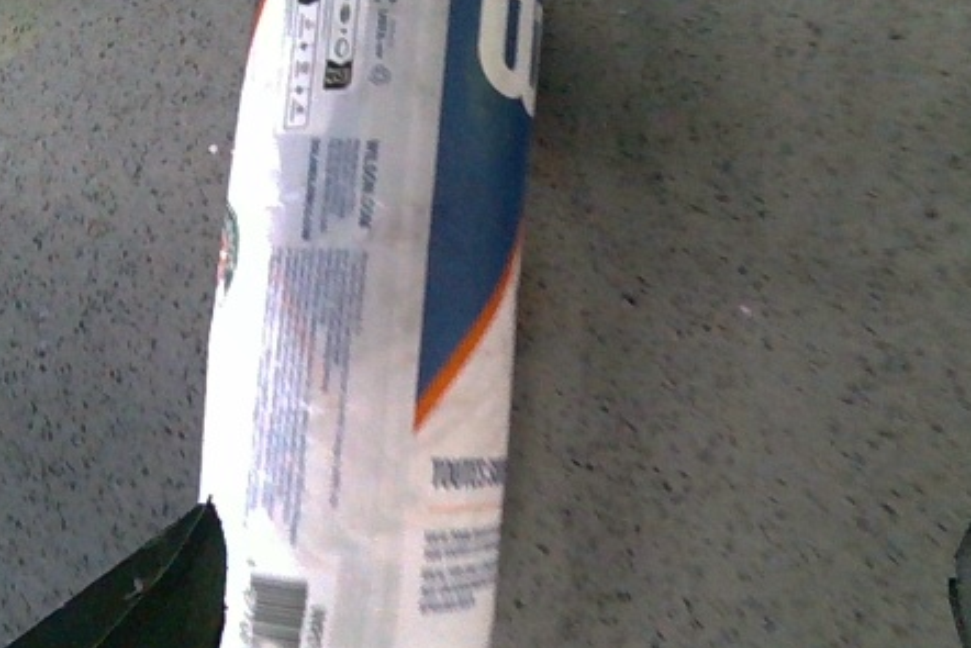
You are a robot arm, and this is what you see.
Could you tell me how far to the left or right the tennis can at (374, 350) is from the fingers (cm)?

left: 3.5 centimetres

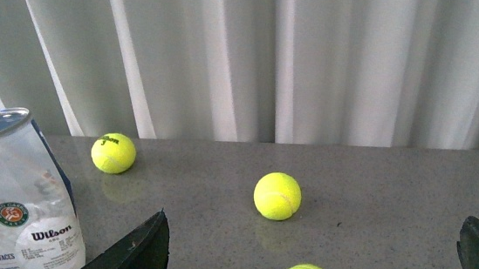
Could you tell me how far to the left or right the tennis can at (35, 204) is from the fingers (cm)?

left: 23.6 centimetres

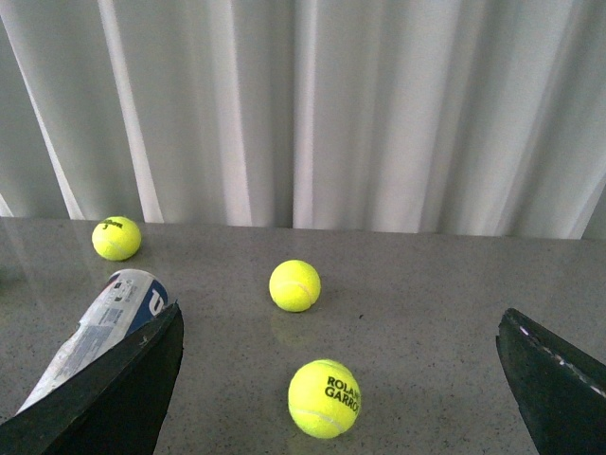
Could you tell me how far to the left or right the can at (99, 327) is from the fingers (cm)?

left: 21.4 centimetres

